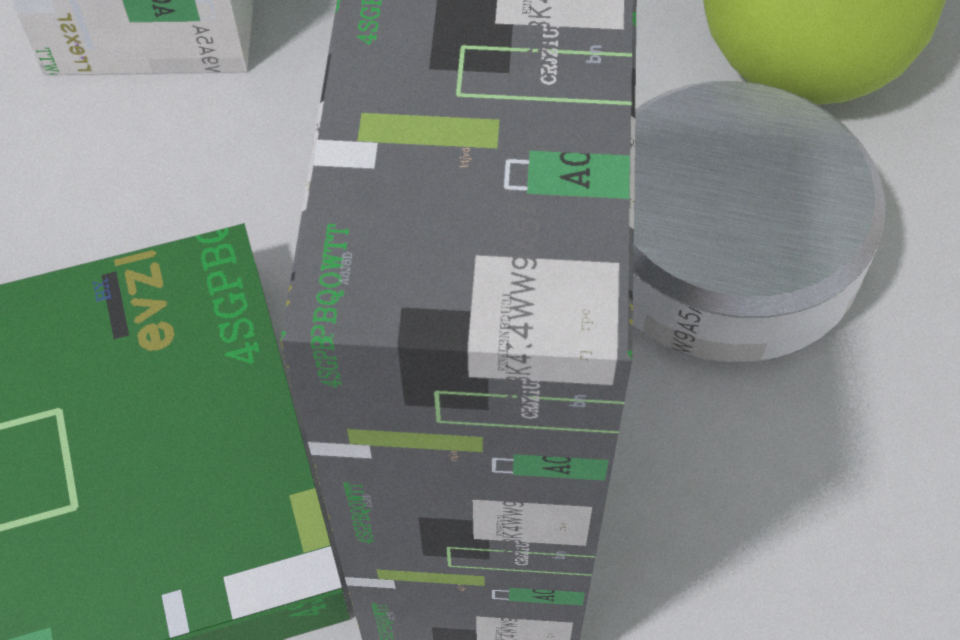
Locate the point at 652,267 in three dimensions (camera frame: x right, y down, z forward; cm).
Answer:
(4.8, -1.5, 37.7)

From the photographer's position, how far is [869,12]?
0.397 meters

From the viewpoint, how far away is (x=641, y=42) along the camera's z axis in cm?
46.5

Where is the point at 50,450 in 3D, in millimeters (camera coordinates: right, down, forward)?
(-116, 35, 361)

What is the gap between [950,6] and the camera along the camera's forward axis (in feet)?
1.549

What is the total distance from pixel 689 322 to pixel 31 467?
0.185 m

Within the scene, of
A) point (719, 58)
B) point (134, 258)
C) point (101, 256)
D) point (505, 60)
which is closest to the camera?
point (505, 60)

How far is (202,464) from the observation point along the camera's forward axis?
35.9 cm

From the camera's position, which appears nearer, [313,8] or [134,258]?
[134,258]

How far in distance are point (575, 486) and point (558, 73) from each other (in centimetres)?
7.6

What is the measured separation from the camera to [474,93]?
235 mm

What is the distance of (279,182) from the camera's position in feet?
1.428

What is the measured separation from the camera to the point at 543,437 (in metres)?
0.234

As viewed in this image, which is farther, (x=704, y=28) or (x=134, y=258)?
(x=704, y=28)

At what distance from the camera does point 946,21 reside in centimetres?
46.8

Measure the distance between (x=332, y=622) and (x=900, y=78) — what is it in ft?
0.862

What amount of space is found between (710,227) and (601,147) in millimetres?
160
